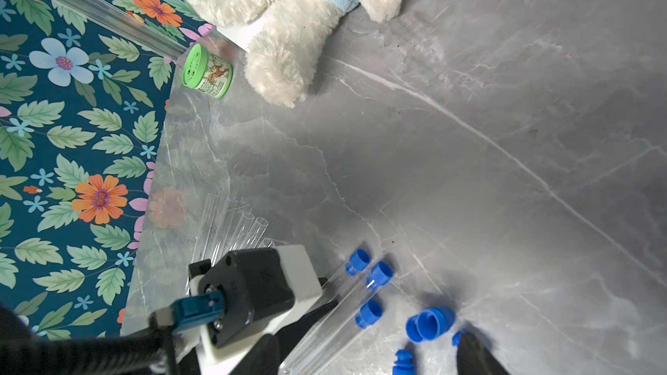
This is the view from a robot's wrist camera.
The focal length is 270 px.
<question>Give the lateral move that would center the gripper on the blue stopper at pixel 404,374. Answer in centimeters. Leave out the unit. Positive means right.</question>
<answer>+2.9</answer>
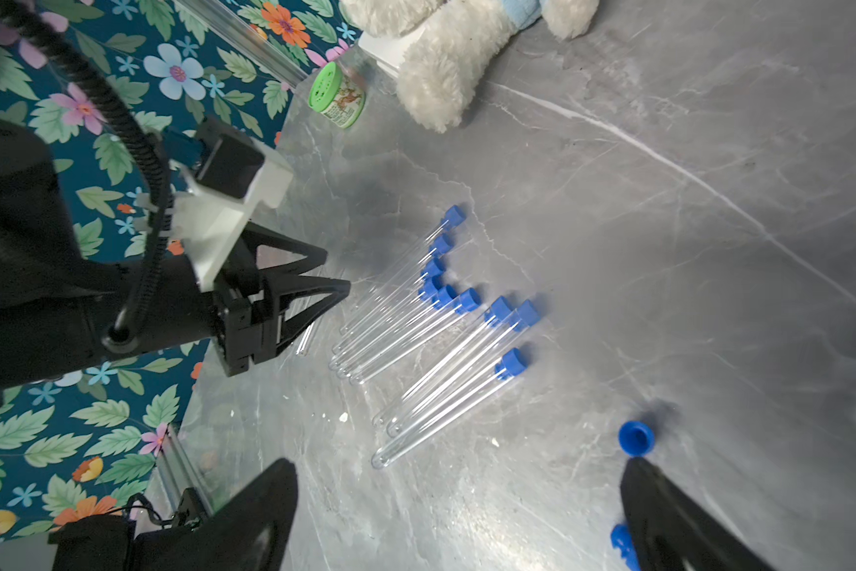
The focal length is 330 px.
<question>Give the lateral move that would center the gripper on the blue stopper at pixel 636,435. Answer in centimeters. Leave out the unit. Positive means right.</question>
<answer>+9.4</answer>
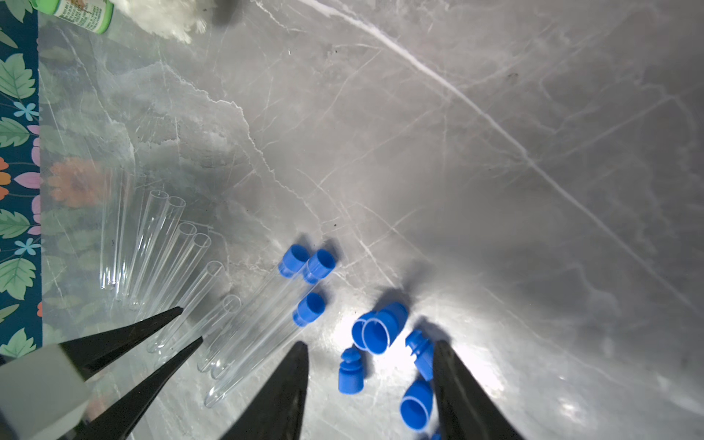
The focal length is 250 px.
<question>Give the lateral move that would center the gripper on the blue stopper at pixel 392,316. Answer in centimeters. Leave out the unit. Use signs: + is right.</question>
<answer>+1.4</answer>
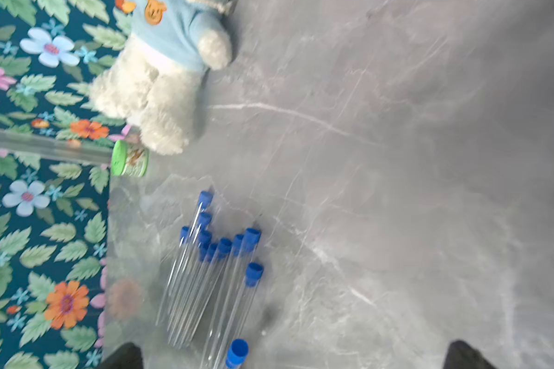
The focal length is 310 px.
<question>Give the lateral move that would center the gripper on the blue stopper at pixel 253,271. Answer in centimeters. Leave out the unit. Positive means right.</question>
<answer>-3.1</answer>
